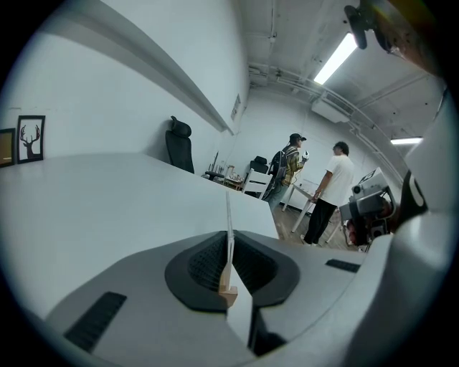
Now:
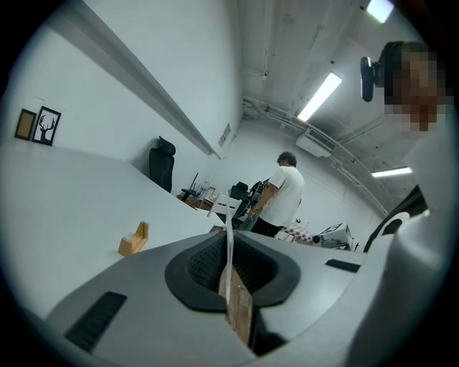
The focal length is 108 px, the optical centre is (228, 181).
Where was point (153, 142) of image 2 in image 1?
[166, 124]
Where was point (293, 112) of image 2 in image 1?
[307, 75]
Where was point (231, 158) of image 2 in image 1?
[244, 131]
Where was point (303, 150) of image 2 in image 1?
[319, 116]
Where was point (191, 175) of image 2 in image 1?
[210, 155]
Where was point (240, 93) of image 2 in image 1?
[246, 60]
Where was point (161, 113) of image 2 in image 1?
[168, 90]
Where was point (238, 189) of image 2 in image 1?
[257, 164]
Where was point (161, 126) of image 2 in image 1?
[172, 105]
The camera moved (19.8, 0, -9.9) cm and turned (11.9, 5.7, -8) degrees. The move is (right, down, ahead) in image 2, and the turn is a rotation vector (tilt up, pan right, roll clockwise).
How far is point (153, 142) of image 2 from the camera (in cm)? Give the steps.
Match in image 1: (166, 124)
Lens distortion: too large to triangulate
Depth ≈ 95.2 cm
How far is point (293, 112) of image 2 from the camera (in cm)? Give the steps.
Match in image 1: (307, 75)
Lens distortion: too large to triangulate
Depth ≈ 198.1 cm
